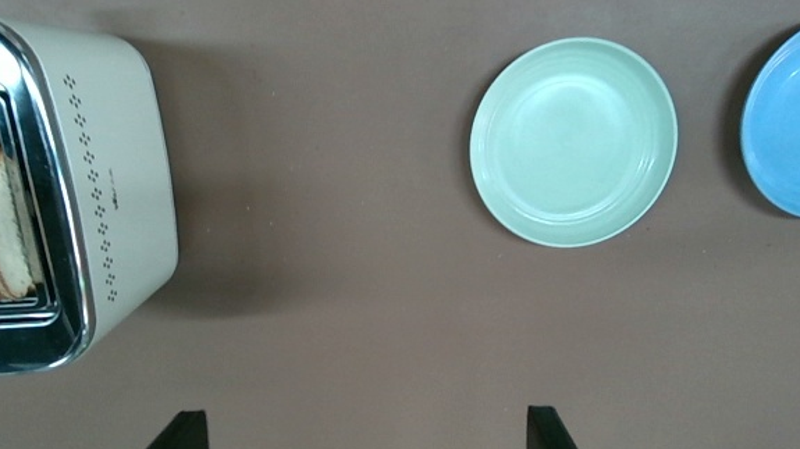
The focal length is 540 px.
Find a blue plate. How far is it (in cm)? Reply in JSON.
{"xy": [795, 110], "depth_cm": 52.1}
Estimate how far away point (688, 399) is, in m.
0.606
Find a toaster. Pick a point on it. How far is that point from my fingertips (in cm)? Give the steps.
Where the fingertips would meet: pixel (371, 420), depth: about 16.4 cm
Toaster: pixel (56, 99), depth: about 35.4 cm
Forward = object depth - fingertip depth = 35.4 - 16.4 = 19.0 cm
Right of the fingertips: about -22.1 cm
Down from the fingertips: about -14.0 cm
Distance = sqrt(forward^2 + right^2 + down^2) = sqrt(19.0^2 + (-22.1)^2 + (-14.0)^2) = 32.3 cm
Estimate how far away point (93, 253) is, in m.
0.384
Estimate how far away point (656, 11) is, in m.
0.504
